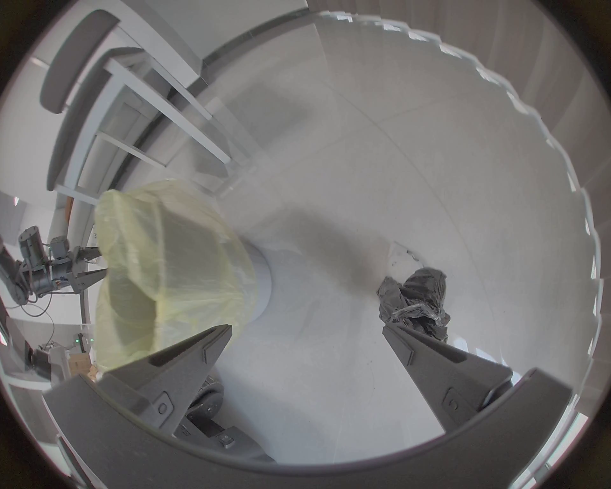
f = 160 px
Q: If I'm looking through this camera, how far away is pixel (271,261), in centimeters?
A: Close to 35.0cm.
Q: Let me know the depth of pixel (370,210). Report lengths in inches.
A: 12.0in, roughly.
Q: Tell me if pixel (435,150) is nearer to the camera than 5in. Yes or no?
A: No.
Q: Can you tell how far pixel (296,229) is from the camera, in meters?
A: 0.344m or so.
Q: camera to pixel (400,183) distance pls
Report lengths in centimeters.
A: 29.2cm.
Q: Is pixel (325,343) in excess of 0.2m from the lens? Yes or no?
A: Yes.
